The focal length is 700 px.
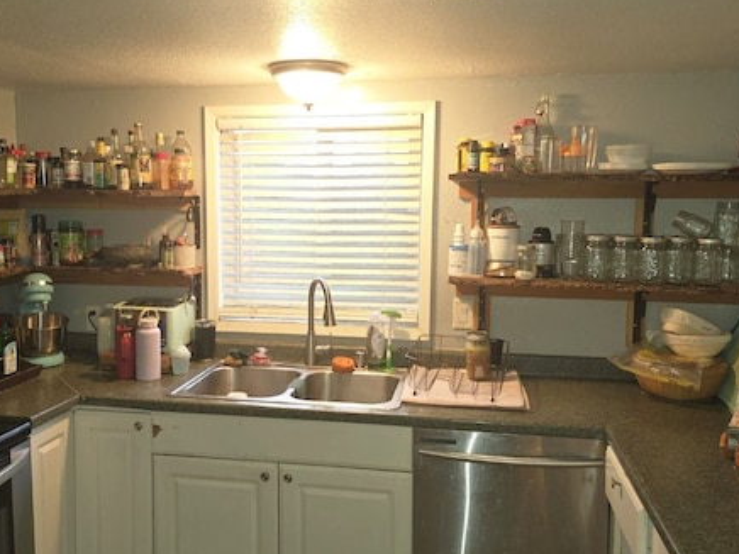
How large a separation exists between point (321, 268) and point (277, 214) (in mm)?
294

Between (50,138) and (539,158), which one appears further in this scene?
(50,138)

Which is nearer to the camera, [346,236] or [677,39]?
[677,39]

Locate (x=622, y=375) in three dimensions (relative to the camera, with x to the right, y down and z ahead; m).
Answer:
(0.97, 0.38, 2.71)

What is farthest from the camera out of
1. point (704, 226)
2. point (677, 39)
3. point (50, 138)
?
point (50, 138)

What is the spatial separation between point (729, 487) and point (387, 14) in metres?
1.42

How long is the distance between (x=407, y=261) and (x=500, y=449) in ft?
2.99

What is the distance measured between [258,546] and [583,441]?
1.11 m

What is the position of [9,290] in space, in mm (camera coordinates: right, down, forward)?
(-1629, 61, 3086)

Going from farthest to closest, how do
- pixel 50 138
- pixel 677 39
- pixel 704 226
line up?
pixel 50 138
pixel 704 226
pixel 677 39

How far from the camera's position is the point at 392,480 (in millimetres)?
2237

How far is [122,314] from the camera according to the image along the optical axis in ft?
8.94

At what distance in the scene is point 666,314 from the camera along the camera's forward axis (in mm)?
2513

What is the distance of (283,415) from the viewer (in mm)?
2273

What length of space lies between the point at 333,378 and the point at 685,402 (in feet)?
4.09

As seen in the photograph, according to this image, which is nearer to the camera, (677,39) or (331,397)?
(677,39)

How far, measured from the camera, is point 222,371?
108 inches

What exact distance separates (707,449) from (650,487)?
0.35m

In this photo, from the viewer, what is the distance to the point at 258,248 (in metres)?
2.94

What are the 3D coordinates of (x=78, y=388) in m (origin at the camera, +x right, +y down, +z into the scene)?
(-1.04, 0.40, 2.45)

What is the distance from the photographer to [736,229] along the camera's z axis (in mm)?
2520

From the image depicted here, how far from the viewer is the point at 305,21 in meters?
1.82

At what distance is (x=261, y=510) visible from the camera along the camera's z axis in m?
2.31
